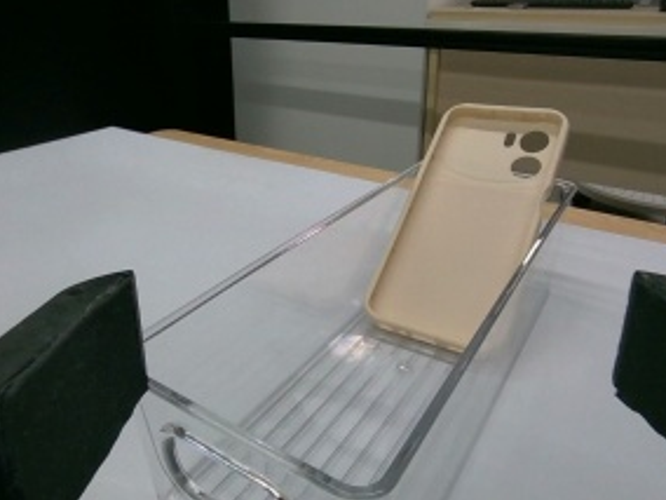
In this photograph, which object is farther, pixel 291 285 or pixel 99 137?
pixel 99 137

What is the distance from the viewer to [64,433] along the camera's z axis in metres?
0.068

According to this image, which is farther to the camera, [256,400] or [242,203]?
[242,203]

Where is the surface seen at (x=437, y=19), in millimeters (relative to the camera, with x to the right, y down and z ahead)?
(289, -636, 1416)

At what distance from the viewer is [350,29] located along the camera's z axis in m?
1.264

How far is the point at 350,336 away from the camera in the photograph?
287 mm

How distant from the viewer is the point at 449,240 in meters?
0.302

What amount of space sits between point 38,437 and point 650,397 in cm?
9.3

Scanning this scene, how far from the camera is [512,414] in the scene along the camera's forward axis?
233mm

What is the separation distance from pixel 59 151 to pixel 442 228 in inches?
21.10

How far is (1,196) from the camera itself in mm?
498

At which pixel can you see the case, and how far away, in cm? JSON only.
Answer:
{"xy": [465, 228], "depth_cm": 30.3}

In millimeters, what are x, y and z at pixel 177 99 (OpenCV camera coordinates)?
(-500, -482, 1639)

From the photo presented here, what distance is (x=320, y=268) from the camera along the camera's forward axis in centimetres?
26.2

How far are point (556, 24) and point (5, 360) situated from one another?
1.461 meters

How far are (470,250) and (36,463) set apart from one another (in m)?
0.261

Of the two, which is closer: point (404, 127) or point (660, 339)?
point (660, 339)

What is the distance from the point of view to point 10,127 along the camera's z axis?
1311mm
